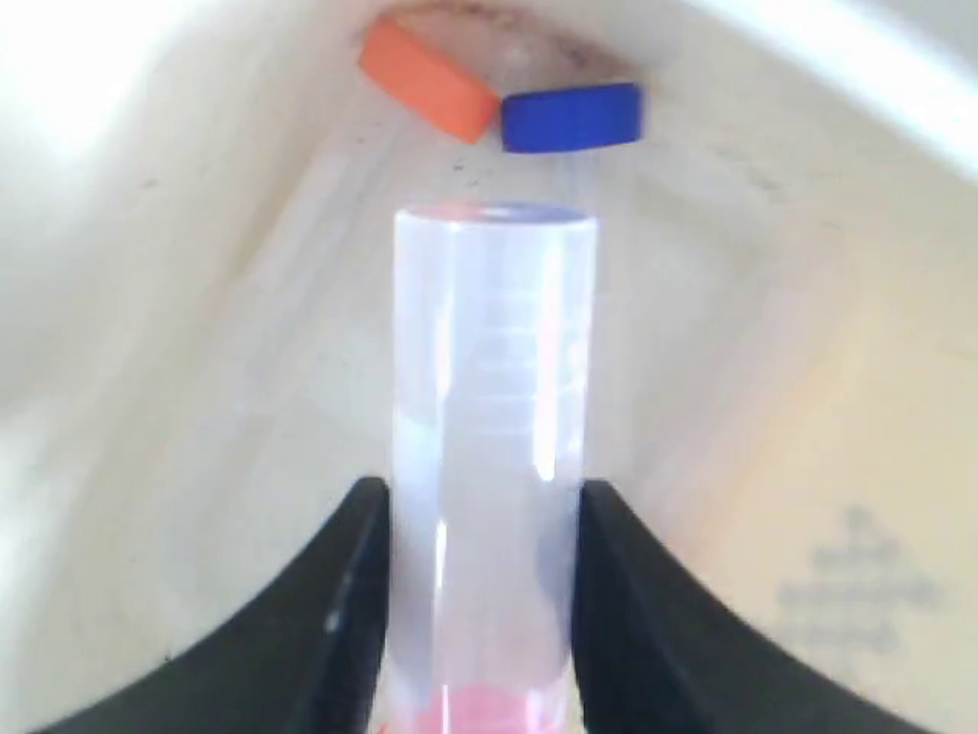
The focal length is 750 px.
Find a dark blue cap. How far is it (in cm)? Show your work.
Location: (573, 118)
Edges: (500, 126), (643, 112)
Size in the image = √((643 − 500)² + (126 − 112)²) = 144 px
True size ≈ 3.4 cm
Depth = focal length × true size ÷ size in the image = 750 × 3.4 ÷ 144 = 17.7 cm
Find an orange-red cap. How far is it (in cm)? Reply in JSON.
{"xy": [428, 77], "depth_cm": 16.7}
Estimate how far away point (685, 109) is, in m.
0.19
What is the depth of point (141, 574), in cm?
24.8
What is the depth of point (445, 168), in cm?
20.1
